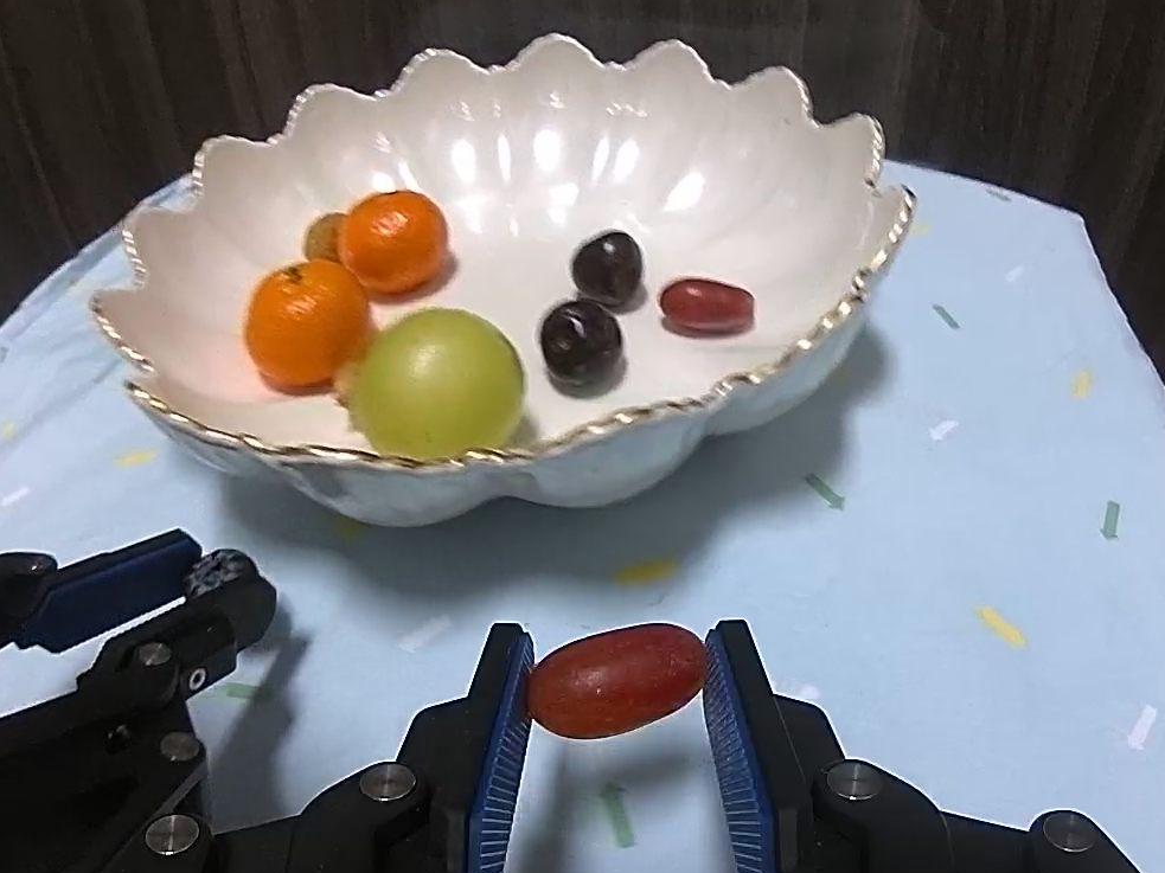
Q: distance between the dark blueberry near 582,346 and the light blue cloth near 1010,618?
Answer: 15 cm
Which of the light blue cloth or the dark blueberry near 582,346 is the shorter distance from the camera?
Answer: The light blue cloth
